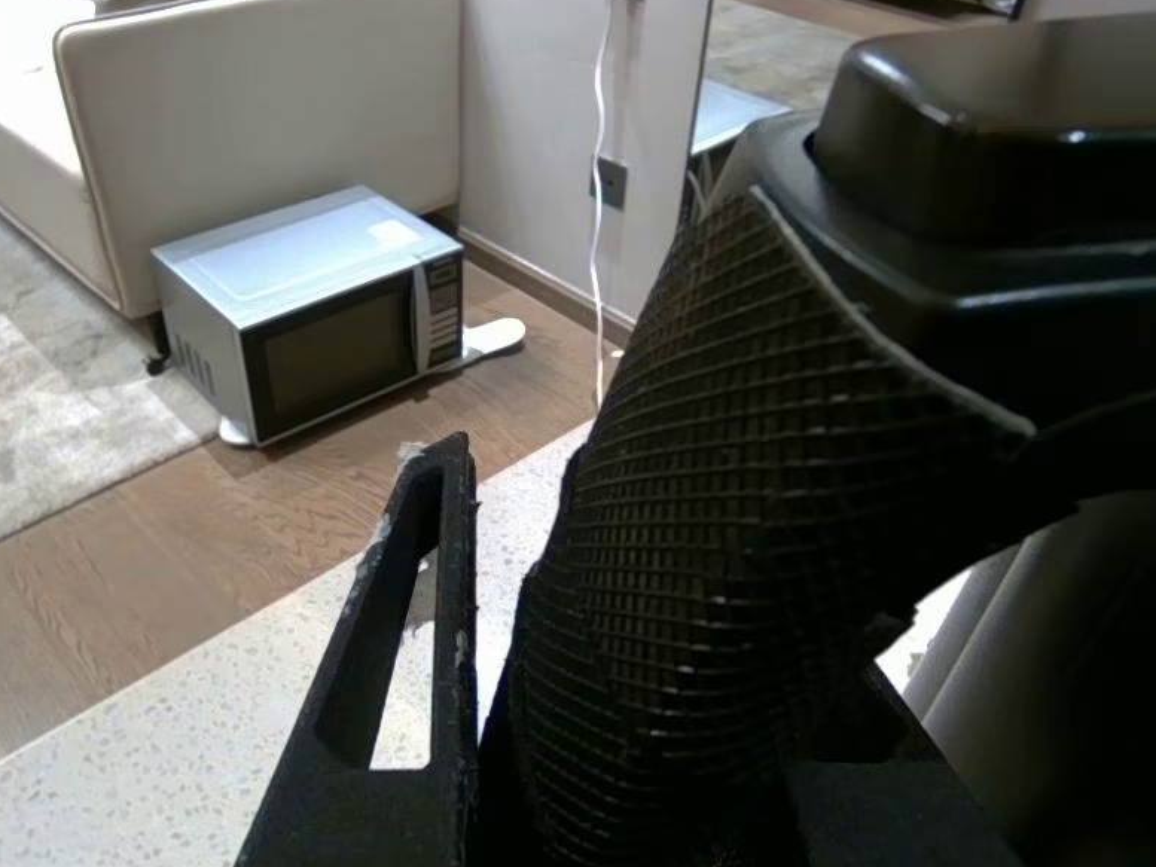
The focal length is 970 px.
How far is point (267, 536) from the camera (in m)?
1.562
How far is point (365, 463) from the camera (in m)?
1.688
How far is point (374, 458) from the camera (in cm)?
169.5
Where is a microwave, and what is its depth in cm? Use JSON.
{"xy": [314, 290], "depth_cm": 160.8}
